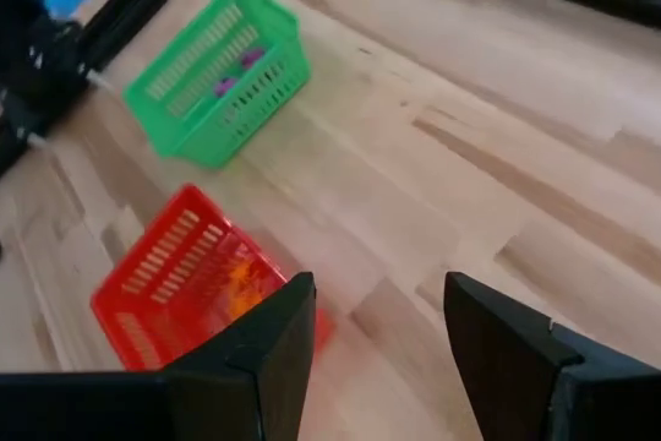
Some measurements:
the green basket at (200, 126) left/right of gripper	Left.
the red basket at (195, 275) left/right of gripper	Left.
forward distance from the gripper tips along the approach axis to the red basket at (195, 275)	18.7 cm.
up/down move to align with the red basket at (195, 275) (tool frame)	9.8 cm down.
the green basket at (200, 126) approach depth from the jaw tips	22.4 cm.
